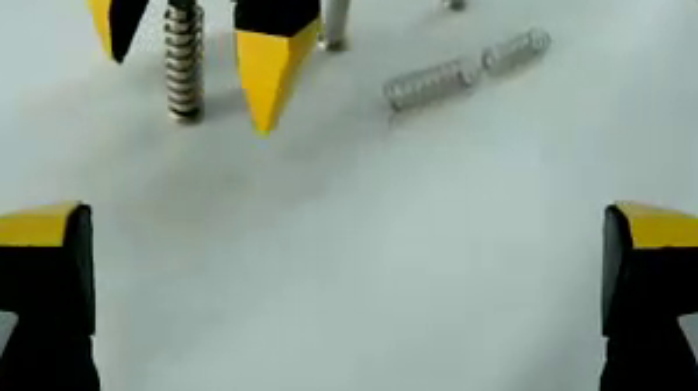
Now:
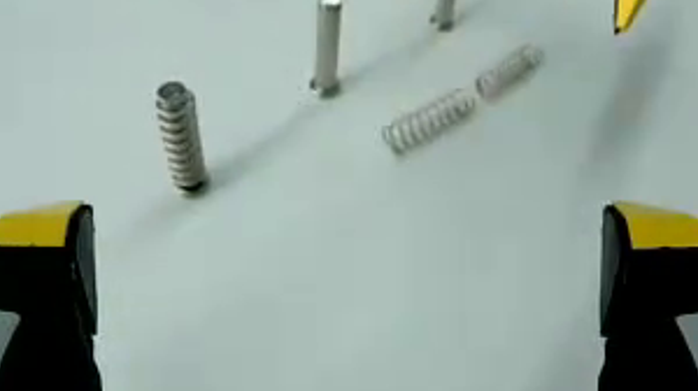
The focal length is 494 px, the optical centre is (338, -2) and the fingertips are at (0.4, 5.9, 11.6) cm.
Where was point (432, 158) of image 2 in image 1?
[433, 123]
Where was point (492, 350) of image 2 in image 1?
[480, 320]
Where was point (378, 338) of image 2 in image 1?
[361, 291]
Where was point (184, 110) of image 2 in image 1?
[193, 23]
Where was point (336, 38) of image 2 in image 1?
out of view
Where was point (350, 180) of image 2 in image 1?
[349, 132]
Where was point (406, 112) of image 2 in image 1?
[409, 72]
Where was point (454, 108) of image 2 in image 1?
[458, 75]
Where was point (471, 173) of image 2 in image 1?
[469, 141]
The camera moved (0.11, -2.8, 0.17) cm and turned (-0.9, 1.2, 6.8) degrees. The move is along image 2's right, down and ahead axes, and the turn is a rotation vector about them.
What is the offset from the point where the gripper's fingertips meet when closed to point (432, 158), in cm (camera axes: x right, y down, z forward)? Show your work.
Match in image 1: (433, 123)
Lens distortion: too large to triangulate
Estimated depth ≈ 22.5 cm
Right of the camera ≈ 4.5 cm
Down from the camera ≈ 7.7 cm
Offset = (right, down, depth) - fingertips = (4.5, 7.7, 22.5) - (0.4, 5.9, 11.6) = (4.1, 1.8, 10.9) cm
Between the fingers? no
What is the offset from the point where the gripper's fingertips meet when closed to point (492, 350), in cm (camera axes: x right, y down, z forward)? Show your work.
Match in image 1: (480, 320)
Lens distortion: too large to triangulate
Estimated depth ≈ 14.1 cm
Right of the camera ≈ 5.7 cm
Down from the camera ≈ 13.0 cm
Offset = (right, down, depth) - fingertips = (5.7, 13.0, 14.1) - (0.4, 5.9, 11.6) = (5.3, 7.1, 2.5) cm
Between the fingers? no
